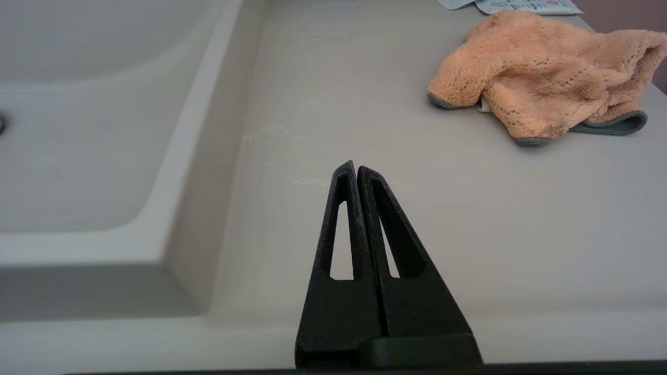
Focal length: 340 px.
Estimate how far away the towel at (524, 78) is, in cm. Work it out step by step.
Physical size ≈ 15.2 cm
Edges: (441, 66), (638, 96)
Apparent size = √((638 - 441)² + (96 - 66)²) = 199 px
Depth = focal length · physical size / apparent size = 340 · 15.2 / 199 = 26.0 cm
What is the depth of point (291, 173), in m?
0.23
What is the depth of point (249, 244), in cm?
20.3
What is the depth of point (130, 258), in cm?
13.5
